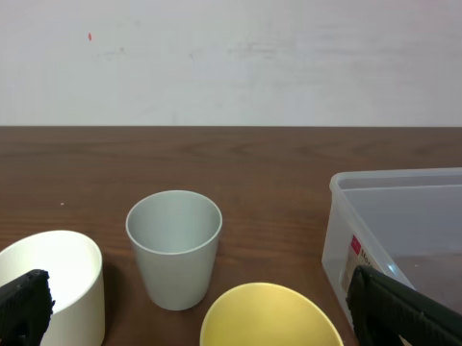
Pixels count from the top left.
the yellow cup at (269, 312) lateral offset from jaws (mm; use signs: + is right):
49
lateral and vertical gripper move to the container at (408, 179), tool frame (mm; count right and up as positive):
[186, -50]
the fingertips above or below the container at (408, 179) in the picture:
below
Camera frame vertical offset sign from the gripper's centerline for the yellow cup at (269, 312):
down
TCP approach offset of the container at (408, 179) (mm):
169
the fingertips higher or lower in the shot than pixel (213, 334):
higher
